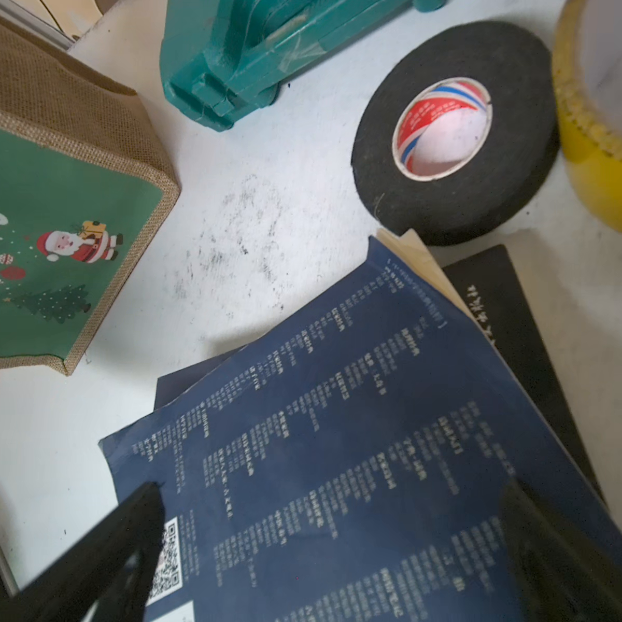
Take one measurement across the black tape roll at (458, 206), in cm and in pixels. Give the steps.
Actual size: about 8.8 cm
Edge pixels: (443, 32), (463, 241)
Apparent size = sqrt((463 - 443)^2 + (241 - 32)^2) = 210 px
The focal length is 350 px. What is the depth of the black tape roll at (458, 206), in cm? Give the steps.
Depth = focal length * actual size / apparent size = 350 * 8.8 / 210 = 14.7 cm
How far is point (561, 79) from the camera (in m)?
0.100
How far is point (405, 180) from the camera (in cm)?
15.7
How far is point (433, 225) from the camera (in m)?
0.152
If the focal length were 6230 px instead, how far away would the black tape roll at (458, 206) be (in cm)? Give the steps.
Depth = focal length * actual size / apparent size = 6230 * 8.8 / 210 = 261.1 cm
